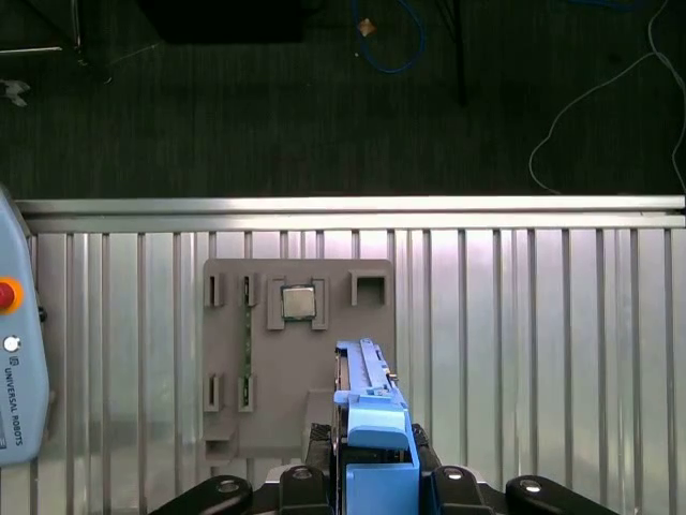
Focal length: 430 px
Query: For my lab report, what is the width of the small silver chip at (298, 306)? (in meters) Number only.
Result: 0.034
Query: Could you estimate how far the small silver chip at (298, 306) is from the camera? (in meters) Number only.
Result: 0.451
